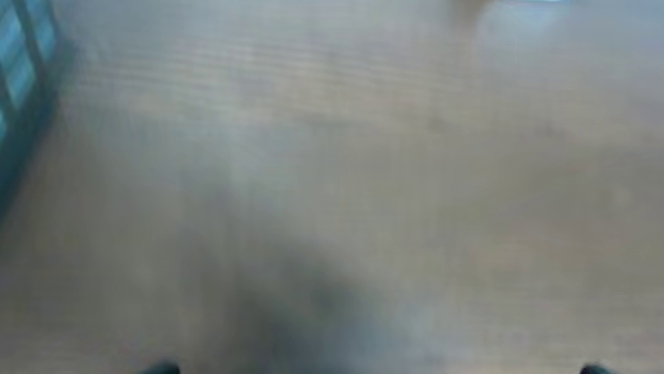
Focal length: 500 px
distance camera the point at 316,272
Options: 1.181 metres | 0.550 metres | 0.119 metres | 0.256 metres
0.256 metres
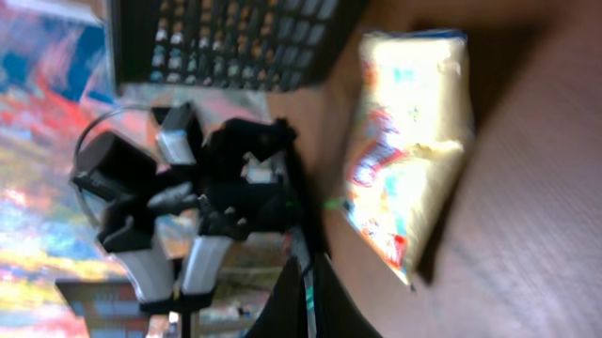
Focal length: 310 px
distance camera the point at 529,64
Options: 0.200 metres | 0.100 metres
0.200 metres
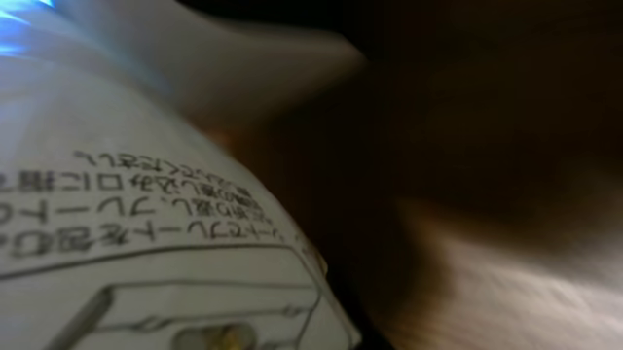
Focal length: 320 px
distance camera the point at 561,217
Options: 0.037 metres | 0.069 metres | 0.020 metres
0.069 metres
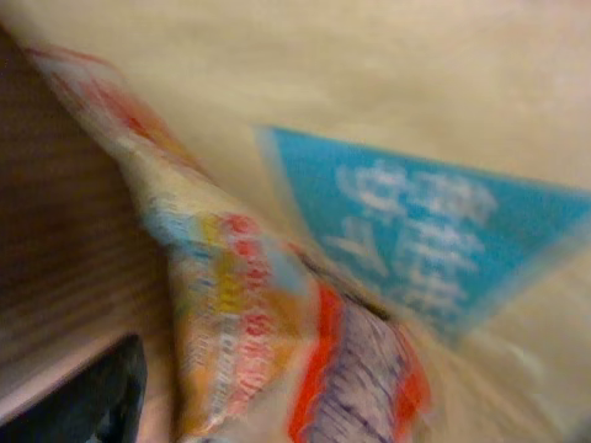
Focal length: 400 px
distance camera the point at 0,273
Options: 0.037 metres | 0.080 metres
0.080 metres
